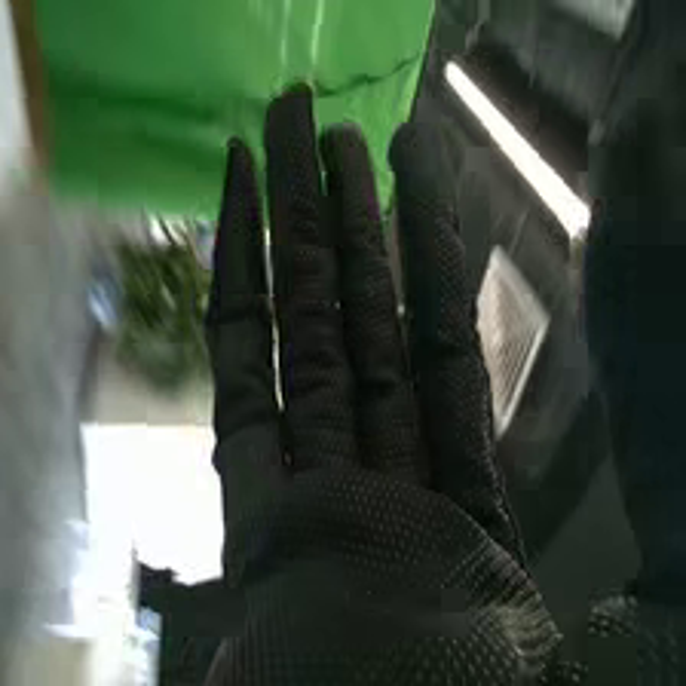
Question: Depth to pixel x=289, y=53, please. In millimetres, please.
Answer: 1036 millimetres

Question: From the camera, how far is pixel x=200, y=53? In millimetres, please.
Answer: 956 millimetres

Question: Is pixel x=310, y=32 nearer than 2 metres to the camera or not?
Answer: Yes

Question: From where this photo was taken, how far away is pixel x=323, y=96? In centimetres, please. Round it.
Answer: 109 centimetres

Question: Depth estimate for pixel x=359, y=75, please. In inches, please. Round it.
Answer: 43 inches

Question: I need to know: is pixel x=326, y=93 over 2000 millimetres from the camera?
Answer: No

